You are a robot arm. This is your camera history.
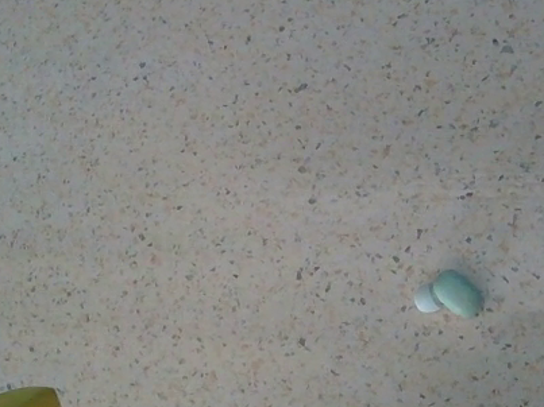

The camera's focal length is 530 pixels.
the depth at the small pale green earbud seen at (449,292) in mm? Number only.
210

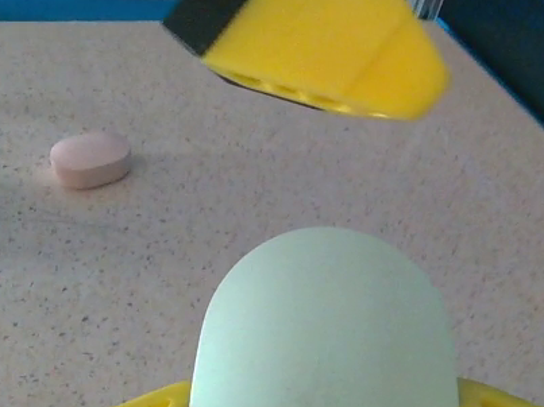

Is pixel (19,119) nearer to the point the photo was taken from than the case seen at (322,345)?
no

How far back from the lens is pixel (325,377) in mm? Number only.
78

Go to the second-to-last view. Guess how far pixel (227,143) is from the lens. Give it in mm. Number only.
289

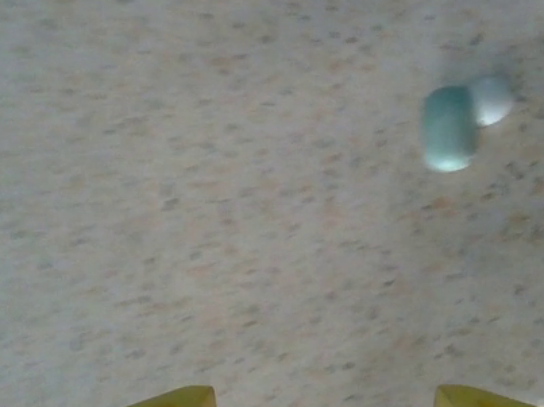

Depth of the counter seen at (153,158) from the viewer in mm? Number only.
189

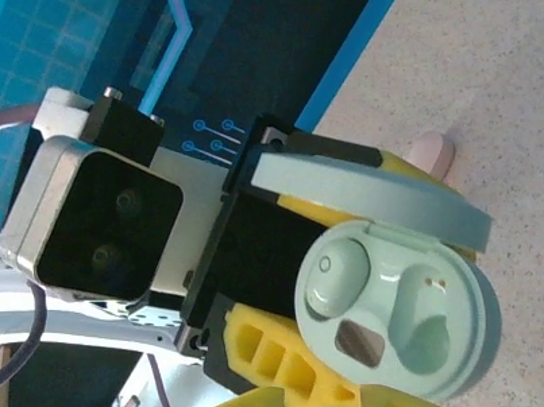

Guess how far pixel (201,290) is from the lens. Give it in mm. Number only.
175

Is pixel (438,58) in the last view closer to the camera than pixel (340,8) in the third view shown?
no

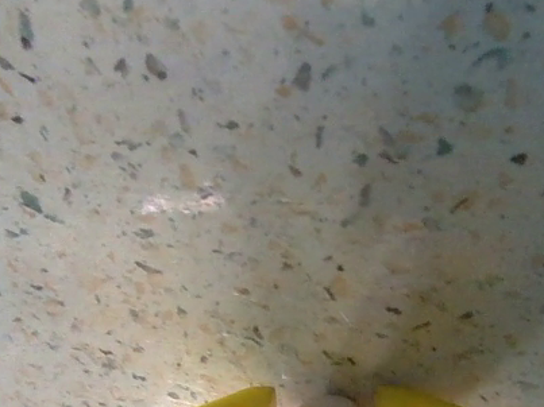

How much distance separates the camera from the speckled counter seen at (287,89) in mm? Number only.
64

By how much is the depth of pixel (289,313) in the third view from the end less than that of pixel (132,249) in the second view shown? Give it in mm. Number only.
211

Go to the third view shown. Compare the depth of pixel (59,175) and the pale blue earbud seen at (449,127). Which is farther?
pixel (59,175)

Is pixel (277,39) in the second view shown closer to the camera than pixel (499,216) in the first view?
yes

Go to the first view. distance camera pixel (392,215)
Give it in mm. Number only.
241

